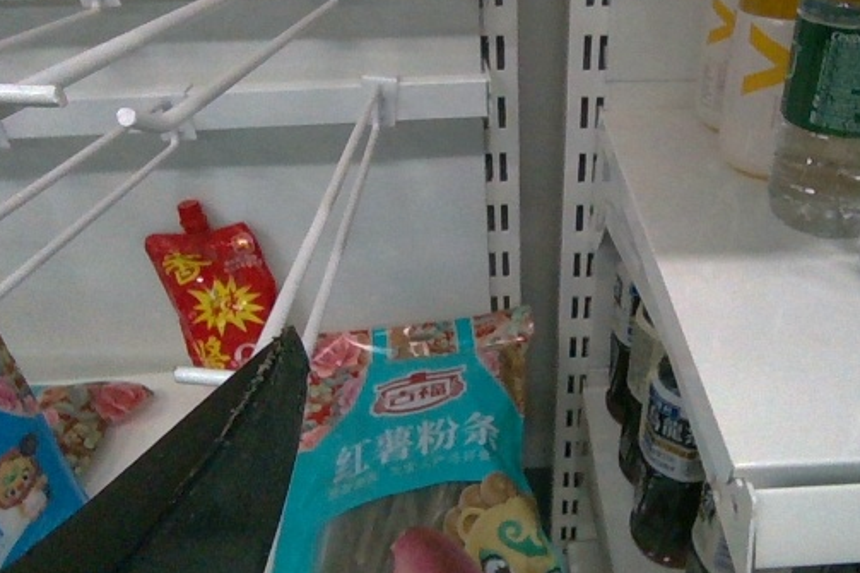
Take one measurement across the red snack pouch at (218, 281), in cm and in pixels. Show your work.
True size ≈ 8.2 cm
Edge pixels: (172, 300), (265, 262)
Apparent size = √((265 - 172)² + (300 - 262)²) = 100 px
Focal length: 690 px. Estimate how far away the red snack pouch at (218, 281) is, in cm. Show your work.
Depth = focal length · true size / apparent size = 690 · 8.2 / 100 = 56.6 cm
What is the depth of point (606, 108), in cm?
53.8
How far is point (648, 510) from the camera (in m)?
0.509
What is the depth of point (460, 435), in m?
0.494
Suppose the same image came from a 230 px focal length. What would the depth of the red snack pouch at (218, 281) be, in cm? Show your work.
Depth = focal length · true size / apparent size = 230 · 8.2 / 100 = 18.9 cm
